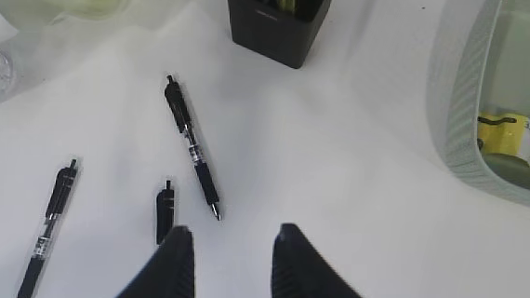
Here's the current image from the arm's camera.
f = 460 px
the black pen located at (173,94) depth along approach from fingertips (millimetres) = 320
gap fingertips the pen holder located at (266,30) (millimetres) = 296
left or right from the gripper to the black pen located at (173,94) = left
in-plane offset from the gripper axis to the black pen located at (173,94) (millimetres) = 49 to the left / 66 down
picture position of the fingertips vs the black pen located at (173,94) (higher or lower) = lower
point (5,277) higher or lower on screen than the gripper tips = lower
